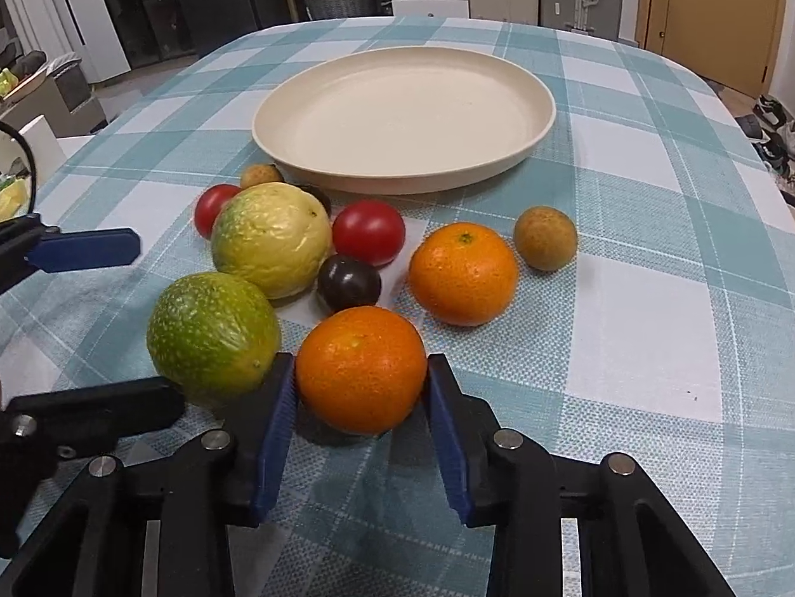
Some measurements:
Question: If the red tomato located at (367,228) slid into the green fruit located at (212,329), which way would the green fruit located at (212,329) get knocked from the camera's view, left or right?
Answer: left

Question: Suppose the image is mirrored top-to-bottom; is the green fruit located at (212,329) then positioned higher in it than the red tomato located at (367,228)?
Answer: yes

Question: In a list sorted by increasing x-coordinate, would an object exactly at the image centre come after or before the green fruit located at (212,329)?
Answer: after

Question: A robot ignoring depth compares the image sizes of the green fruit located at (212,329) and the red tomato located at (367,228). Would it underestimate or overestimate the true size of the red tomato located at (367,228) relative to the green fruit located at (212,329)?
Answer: underestimate

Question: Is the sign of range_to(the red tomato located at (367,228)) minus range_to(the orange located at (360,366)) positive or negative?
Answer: positive

